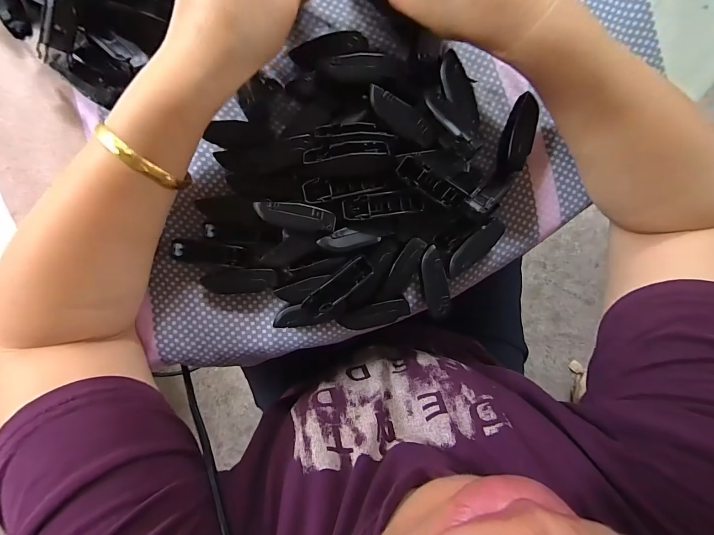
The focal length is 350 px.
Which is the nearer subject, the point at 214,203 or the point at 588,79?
the point at 588,79

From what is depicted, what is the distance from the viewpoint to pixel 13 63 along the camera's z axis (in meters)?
0.244

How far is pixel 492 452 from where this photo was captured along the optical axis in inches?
8.97

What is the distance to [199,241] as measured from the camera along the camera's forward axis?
251 mm

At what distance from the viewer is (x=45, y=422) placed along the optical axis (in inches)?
7.25

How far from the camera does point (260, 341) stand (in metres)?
0.273

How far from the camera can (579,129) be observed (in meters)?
0.227

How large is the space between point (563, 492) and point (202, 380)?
1.120 meters

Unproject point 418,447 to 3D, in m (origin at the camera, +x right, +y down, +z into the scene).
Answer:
(0.044, 0.128, 0.246)

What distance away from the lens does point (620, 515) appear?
0.572 feet

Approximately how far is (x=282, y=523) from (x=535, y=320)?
108.2 centimetres

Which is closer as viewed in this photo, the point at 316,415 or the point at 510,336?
the point at 316,415

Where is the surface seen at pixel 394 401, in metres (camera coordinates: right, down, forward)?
(0.033, 0.117, 0.301)

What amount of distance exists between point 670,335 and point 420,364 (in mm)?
180

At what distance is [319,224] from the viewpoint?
233 millimetres

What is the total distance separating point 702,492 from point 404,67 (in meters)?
0.285

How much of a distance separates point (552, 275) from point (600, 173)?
966 mm

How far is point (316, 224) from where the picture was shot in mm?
233

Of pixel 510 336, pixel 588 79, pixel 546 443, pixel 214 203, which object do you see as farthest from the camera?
pixel 510 336

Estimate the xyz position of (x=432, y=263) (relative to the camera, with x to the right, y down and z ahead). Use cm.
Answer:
(5.6, -0.3, 25.6)

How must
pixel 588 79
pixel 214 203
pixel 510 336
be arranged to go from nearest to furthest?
pixel 588 79 < pixel 214 203 < pixel 510 336

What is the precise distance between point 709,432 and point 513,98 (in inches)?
9.24

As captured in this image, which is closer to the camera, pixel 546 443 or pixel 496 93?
pixel 546 443
